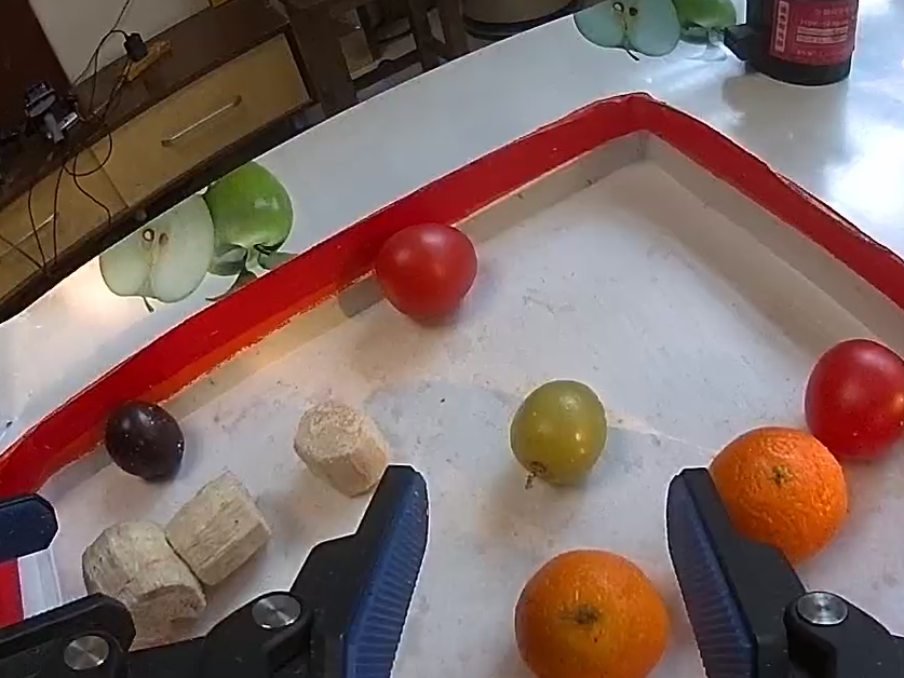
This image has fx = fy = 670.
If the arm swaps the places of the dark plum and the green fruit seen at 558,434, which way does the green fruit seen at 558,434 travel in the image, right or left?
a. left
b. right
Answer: a
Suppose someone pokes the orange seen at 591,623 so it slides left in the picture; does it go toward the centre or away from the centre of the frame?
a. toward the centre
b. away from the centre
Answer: a
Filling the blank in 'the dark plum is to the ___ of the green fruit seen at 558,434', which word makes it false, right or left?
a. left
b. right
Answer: b
